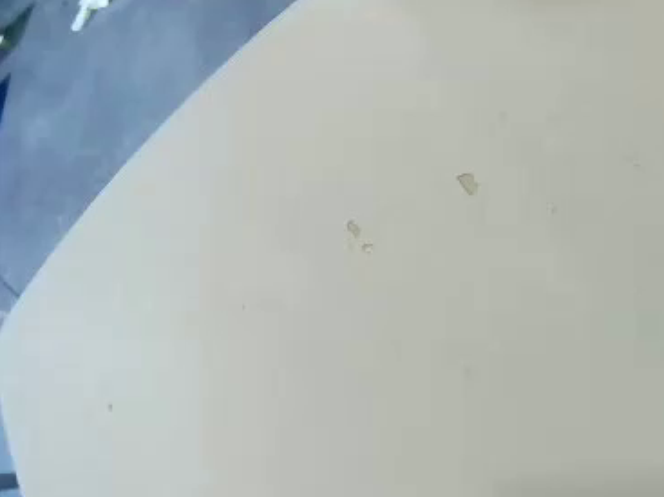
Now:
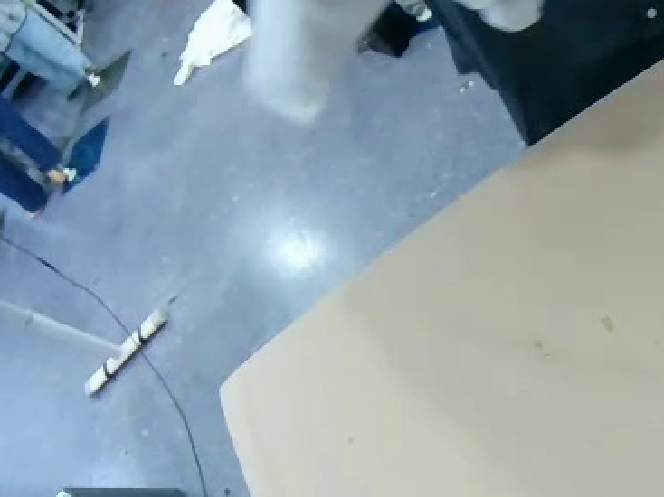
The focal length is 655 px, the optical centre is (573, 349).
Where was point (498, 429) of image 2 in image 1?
[295, 380]
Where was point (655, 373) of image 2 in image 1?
[555, 263]
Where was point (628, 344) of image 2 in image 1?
[505, 216]
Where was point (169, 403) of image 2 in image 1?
hidden
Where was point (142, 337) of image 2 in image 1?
hidden
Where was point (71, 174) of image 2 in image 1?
out of view
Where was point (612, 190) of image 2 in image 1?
out of view
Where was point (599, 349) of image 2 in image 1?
[455, 229]
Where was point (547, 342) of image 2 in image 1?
[370, 226]
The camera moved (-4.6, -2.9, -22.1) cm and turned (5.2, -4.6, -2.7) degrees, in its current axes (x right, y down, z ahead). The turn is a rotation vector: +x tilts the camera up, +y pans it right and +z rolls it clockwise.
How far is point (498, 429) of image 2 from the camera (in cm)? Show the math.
Match in image 1: (295, 380)
Lens distortion: too large to triangulate
Depth by eye ≈ 51.1 cm
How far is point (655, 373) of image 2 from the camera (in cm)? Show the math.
Match in image 1: (555, 263)
Lens distortion: small
Corrected for the turn = (555, 263) rotated by (-5.2, 4.6, 2.7) degrees = (610, 323)
Disparity in y = 323 - 373 = -50 px
Pixels from centre = 323 - 349 = -26 px
Depth = (focal length * move down - pixels from centre * move ahead) / disparity = (655 * (-2.9) - (-26) * (-22.1)) / (-50) = (-1899.5 - 574.6) / (-50) = -2474.1 / (-50) = 49.5 cm
